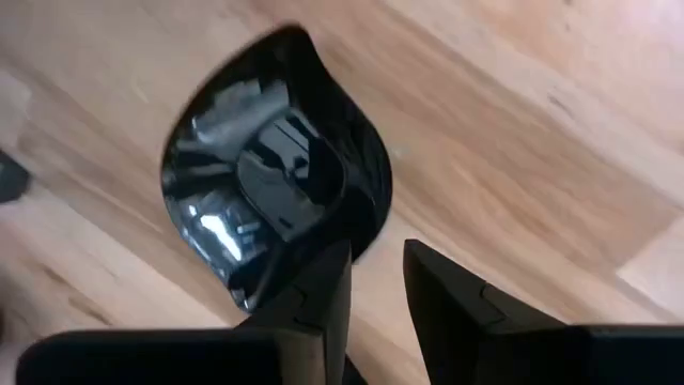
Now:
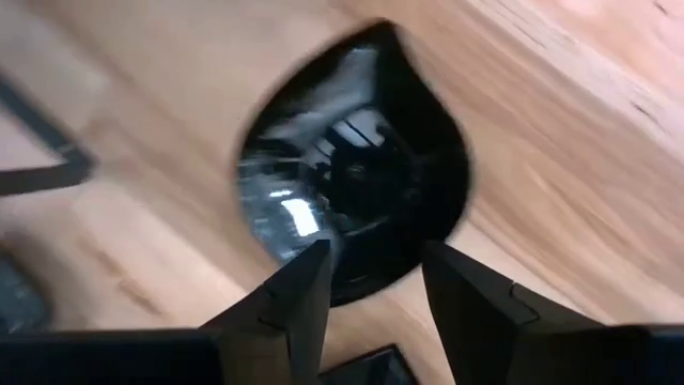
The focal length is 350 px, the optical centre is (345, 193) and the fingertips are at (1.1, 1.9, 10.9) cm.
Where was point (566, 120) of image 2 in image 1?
[488, 115]
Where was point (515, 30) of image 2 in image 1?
[432, 27]
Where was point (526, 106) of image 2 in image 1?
[447, 102]
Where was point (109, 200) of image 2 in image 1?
[50, 215]
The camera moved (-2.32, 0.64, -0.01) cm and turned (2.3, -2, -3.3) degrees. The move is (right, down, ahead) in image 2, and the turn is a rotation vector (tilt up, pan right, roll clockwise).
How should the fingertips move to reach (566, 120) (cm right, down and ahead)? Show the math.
Same point in image 1: (488, 115)
Lens distortion: small
Without the rotation = (488, 115) rotated by (-2.3, 2, 3.3) degrees = (505, 137)
Disparity in x = 505 - 566 = -61 px
Pixels from centre = 505 - 345 = 160 px
Depth = (focal length × move right - pixels from centre × move ahead) / disparity = (350 × (-2.32) - 160 × (-0.01)) / (-61) = (-812 - (-1.6)) / (-61) = -810.4 / (-61) = 13.3 cm
Right of the camera = (x - centre x) × depth / focal length = (566 - 345) × 13.3 / 350 = 8.4 cm
Down from the camera = (y - centre y) × depth / focal length = (120 - 193) × 13.3 / 350 = -2.8 cm
From the fingertips = (right, down, depth) - fingertips = (8.4, -2.8, 13.3) - (1.1, 1.9, 10.9) = (7.3, -4.7, 2.4) cm
Between the fingers? no
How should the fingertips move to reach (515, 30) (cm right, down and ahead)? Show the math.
Same point in image 1: (432, 27)
Lens distortion: small
Without the rotation = (432, 27) rotated by (-2.3, 2, 3.3) degrees = (452, 48)
Disparity in x = 452 - 515 = -63 px
Pixels from centre = 452 - 345 = 107 px
Depth = (focal length × move right - pixels from centre × move ahead) / disparity = (350 × (-2.32) - 107 × (-0.01)) / (-63) = (-812 - (-1.07)) / (-63) = -810.93 / (-63) = 12.9 cm
Right of the camera = (x - centre x) × depth / focal length = (515 - 345) × 12.9 / 350 = 6.3 cm
Down from the camera = (y - centre y) × depth / focal length = (30 - 193) × 12.9 / 350 = -6.0 cm
From the fingertips = (right, down, depth) - fingertips = (6.3, -6.0, 12.9) - (1.1, 1.9, 10.9) = (5.2, -7.9, 2.0) cm
Between the fingers? no
